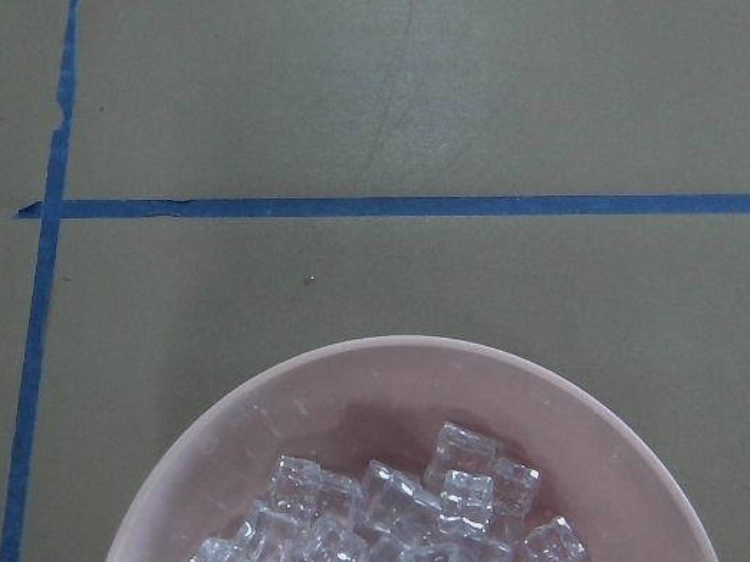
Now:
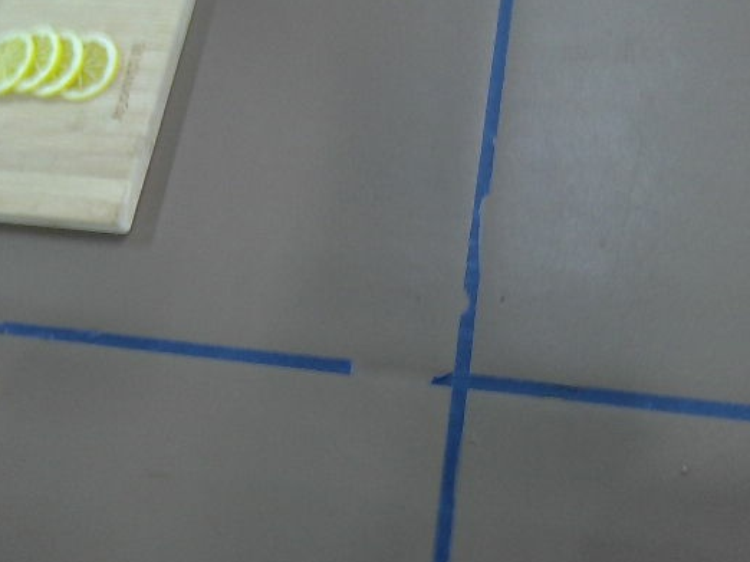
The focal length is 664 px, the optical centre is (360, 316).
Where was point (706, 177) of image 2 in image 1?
out of view
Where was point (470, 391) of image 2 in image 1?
[63, 220]
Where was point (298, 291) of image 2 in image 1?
out of view
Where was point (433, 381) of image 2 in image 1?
[18, 213]
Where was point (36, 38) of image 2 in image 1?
out of view
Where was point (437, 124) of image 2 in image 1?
out of view
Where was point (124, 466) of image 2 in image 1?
out of view
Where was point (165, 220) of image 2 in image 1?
out of view
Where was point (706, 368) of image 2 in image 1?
[330, 165]
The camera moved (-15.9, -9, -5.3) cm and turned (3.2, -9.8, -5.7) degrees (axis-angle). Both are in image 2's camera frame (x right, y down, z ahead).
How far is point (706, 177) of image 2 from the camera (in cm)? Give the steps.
In image 1: out of view, so can't triangulate
Depth ≈ 43.9 cm
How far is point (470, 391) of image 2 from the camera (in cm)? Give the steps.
In image 1: (63, 220)
Lens distortion: small
With the camera's turn undone = (63, 220) rotated by (-3.2, 9.8, 5.7) degrees = (200, 240)
Disparity in x = 200 − 470 = -270 px
Pixels from centre = 200 − 360 = -160 px
Depth = (focal length × move right − pixels from centre × move ahead) / disparity = (664 × (-15.9) − (-160) × (-5.3)) / (-270) = (-10557.6 − 848) / (-270) = -11405.6 / (-270) = 42.2 cm
